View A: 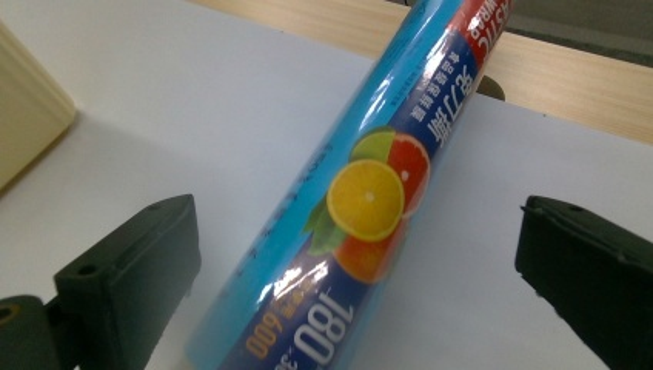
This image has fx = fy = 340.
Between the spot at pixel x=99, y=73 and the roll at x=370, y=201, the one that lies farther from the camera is the spot at pixel x=99, y=73.
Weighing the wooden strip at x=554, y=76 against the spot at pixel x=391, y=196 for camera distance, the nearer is the spot at pixel x=391, y=196.
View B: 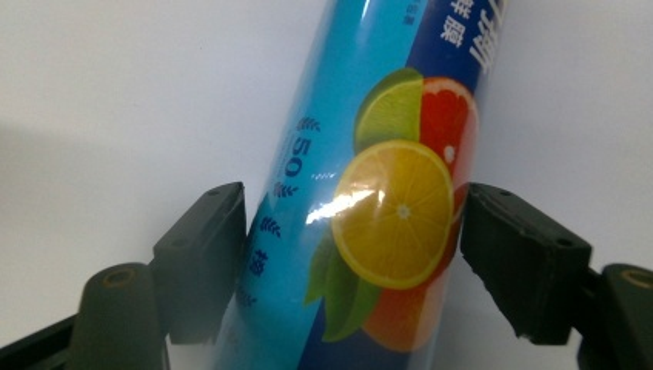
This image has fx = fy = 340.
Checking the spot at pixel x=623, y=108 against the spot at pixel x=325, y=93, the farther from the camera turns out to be the spot at pixel x=623, y=108.
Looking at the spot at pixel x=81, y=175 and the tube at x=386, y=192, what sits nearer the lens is the tube at x=386, y=192.
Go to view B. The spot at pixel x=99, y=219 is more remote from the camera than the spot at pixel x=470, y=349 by 2.5 centimetres.
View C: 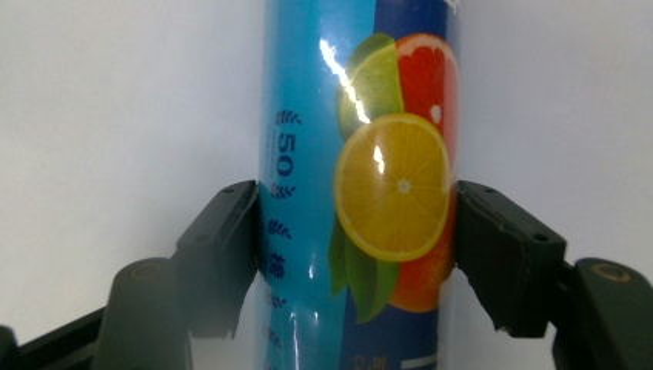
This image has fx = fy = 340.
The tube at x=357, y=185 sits 7.1 centimetres from the camera.
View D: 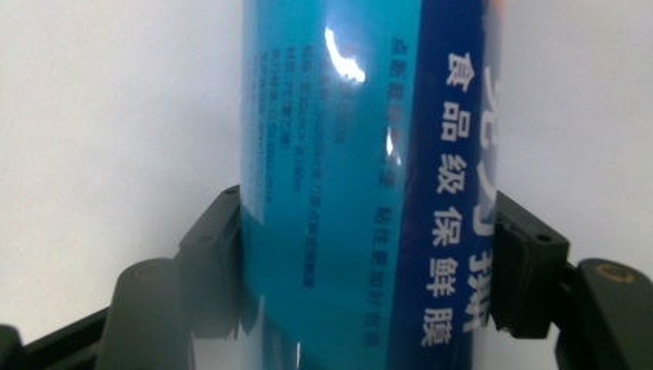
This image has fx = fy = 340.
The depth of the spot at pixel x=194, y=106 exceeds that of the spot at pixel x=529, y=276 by 4.4 centimetres.
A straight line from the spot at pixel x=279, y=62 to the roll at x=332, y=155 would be 2.0 centimetres long.
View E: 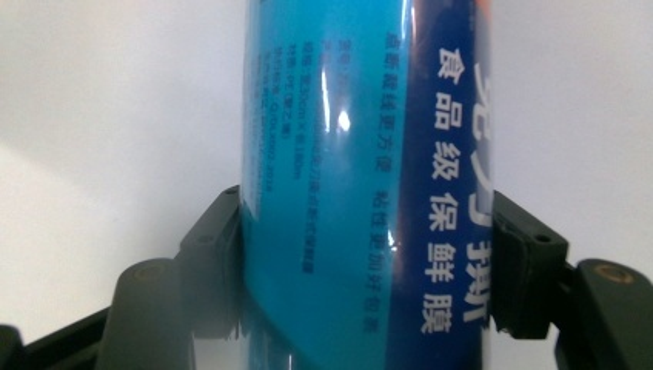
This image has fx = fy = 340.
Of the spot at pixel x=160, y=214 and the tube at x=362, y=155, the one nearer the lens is the tube at x=362, y=155.
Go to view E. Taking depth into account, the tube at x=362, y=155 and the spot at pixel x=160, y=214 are 15.0 centimetres apart.
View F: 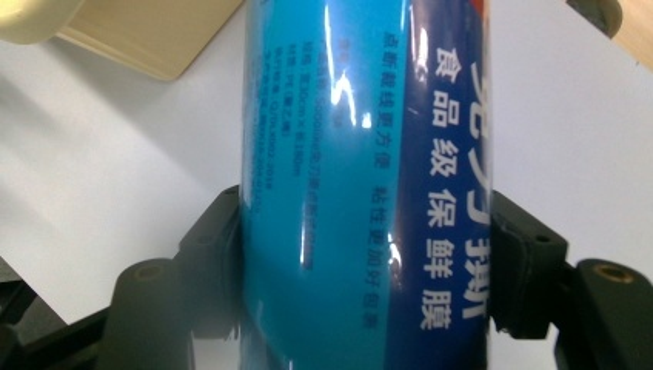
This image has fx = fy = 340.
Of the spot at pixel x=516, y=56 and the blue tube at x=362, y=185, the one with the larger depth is the spot at pixel x=516, y=56.
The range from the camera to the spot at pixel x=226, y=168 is 29.3 centimetres.
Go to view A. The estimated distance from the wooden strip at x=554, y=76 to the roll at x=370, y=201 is 21.2 centimetres.
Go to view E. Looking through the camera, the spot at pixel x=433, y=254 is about 6.5 centimetres away.
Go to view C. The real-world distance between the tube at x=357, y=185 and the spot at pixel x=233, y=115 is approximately 8.4 centimetres.
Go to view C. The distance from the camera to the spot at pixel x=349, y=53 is 7.0 centimetres.
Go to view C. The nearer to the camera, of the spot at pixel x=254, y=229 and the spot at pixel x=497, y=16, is the spot at pixel x=254, y=229.
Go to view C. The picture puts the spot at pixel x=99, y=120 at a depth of 13.9 centimetres.
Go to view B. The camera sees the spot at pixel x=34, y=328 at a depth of 13.9 centimetres.
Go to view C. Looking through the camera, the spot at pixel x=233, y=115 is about 13.6 centimetres away.
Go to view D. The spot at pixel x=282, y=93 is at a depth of 6.2 centimetres.
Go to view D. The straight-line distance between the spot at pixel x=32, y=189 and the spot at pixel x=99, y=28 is 6.1 centimetres.
